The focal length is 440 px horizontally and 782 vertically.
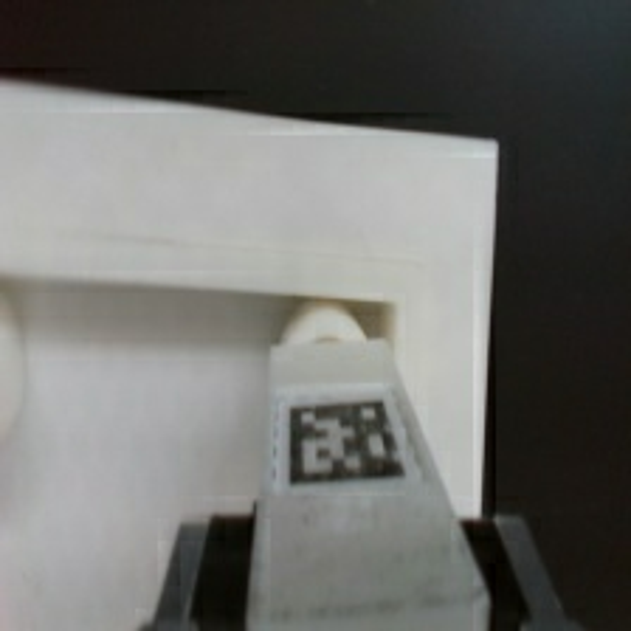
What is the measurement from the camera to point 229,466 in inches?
6.15

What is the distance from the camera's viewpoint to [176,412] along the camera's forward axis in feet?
0.505

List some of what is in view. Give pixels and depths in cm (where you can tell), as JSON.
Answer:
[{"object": "large white panel", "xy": [170, 198], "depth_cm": 12.1}, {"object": "leg", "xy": [345, 446]}]

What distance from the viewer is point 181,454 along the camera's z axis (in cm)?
15.5

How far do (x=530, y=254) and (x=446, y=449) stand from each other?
0.057 meters

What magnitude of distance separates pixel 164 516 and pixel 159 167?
0.073 metres

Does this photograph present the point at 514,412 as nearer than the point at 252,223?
No

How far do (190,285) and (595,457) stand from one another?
0.483 ft

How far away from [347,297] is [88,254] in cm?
7.1

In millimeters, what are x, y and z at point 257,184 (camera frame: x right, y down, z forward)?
(-17, -19, 122)

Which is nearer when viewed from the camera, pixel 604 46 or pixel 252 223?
pixel 252 223

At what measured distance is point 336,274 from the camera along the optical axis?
4.93 inches

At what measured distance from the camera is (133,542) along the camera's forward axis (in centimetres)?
15.7

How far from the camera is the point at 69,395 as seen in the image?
0.497 ft

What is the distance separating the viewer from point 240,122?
4.72 inches

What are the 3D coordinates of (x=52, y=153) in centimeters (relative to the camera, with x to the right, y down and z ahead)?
(-7.1, -2.4, 11.9)

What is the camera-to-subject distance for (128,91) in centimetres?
14.6
